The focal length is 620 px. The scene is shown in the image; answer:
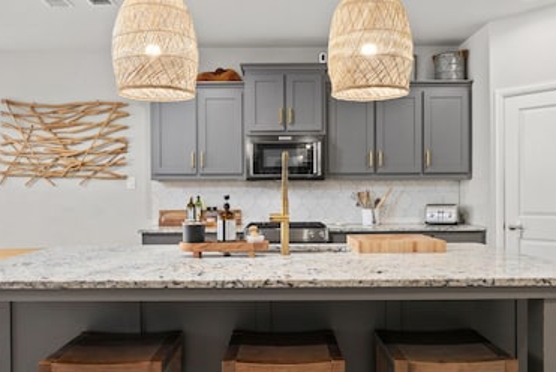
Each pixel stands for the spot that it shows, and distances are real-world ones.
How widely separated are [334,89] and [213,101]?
329 centimetres

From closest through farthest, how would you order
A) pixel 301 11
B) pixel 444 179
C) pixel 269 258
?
pixel 269 258 < pixel 301 11 < pixel 444 179

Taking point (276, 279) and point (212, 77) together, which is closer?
point (276, 279)

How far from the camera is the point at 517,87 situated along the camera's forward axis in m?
4.97

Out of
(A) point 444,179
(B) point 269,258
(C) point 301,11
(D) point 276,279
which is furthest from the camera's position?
(A) point 444,179

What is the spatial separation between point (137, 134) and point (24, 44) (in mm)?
1311

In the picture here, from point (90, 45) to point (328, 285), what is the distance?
4566 mm

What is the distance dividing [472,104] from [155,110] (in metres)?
2.88

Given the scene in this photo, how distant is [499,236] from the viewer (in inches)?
201

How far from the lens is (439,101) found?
563cm

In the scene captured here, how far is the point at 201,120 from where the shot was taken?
564cm

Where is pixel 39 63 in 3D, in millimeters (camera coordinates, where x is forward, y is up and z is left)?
(6060, 1191, 2327)

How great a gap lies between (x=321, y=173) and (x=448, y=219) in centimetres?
125

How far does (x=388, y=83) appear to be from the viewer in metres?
2.32

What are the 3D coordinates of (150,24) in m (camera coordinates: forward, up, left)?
(2.23, 0.58, 0.46)

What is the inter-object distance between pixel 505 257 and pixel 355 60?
1.14m

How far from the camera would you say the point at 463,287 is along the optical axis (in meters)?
2.12

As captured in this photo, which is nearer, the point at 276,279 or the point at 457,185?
the point at 276,279

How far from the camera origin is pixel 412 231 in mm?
5389

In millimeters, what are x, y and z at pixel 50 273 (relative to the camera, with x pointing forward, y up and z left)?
(2236, -319, 828)

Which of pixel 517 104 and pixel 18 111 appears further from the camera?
pixel 18 111

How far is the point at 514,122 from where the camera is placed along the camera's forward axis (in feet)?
16.5

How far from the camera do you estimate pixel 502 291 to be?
7.02 ft
